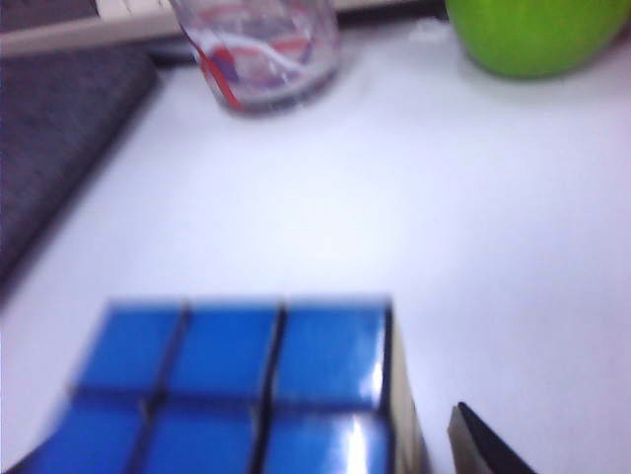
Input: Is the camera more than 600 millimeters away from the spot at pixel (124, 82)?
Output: no
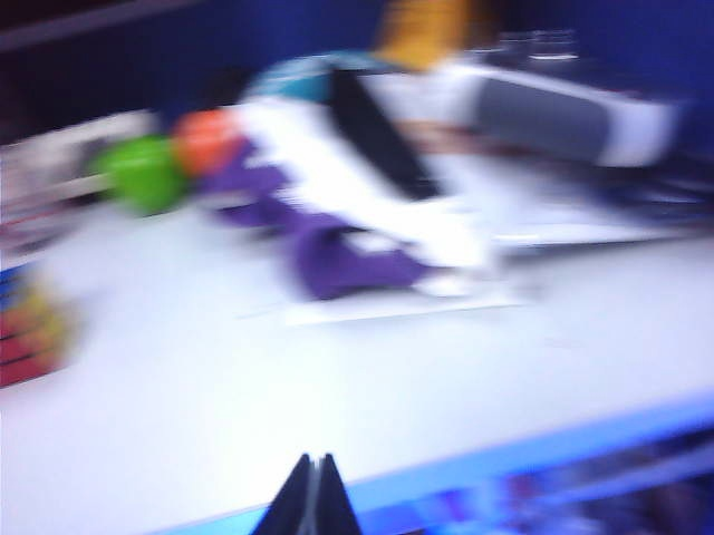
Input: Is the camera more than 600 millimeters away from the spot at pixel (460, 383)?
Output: no
